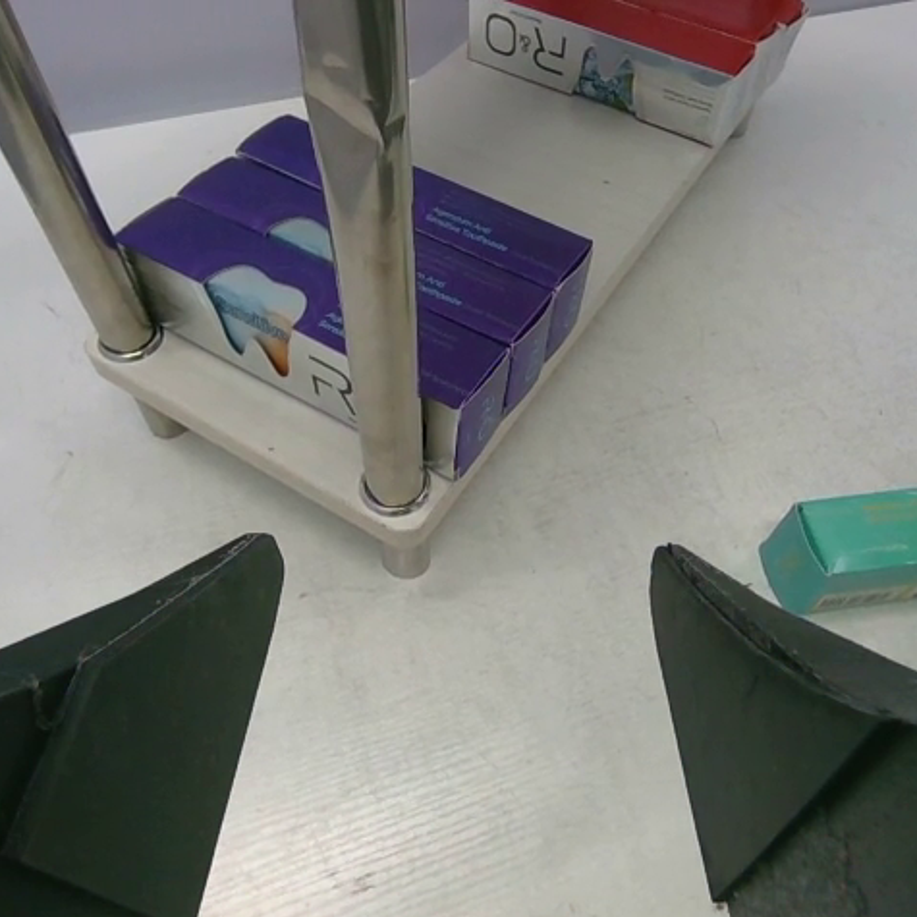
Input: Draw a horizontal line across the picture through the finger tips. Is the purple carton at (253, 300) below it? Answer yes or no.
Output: no
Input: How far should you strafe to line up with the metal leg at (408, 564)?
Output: left by 34 mm
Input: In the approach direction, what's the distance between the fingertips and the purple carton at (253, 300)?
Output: around 175 mm
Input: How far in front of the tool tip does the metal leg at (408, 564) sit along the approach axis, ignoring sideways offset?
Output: around 112 mm
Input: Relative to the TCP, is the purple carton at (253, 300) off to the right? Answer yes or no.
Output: no
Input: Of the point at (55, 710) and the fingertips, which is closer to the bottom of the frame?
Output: the point at (55, 710)
